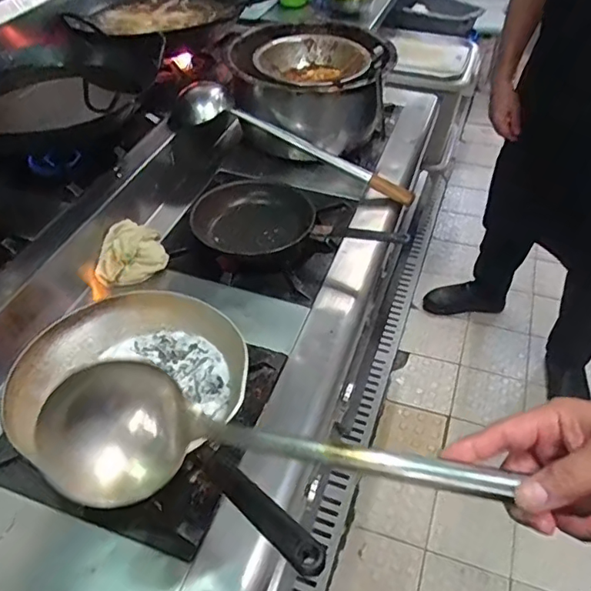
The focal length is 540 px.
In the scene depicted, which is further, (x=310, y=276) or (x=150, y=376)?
(x=310, y=276)

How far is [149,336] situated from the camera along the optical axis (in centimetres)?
75.6

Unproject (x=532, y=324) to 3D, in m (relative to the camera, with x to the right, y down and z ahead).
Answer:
(0.828, 0.101, 1.901)

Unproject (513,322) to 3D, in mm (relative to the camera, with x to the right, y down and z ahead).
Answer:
(769, 94, 1914)

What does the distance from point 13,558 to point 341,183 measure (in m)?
0.80

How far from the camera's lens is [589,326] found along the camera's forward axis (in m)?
1.58

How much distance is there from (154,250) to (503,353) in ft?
4.35

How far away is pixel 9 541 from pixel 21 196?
0.62 metres

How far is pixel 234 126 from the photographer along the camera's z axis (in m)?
1.17

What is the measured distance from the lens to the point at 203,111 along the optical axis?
1.03m

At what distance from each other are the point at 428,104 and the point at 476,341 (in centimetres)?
86.3

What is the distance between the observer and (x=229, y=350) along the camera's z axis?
28.93 inches

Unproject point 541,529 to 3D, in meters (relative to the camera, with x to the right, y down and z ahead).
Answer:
(0.166, 0.158, 0.367)

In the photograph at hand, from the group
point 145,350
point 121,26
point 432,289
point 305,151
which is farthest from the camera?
point 432,289

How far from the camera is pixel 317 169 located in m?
1.12

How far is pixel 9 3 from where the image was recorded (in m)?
1.08

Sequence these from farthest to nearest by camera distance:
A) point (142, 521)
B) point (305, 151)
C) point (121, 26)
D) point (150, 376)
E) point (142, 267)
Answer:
point (121, 26)
point (305, 151)
point (142, 267)
point (142, 521)
point (150, 376)

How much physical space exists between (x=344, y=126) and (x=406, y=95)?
28.5 cm

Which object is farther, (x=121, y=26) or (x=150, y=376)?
(x=121, y=26)

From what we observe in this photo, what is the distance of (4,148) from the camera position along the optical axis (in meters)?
0.95

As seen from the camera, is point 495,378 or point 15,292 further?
point 495,378

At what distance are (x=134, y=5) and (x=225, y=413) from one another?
3.526ft

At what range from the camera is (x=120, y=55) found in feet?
3.44
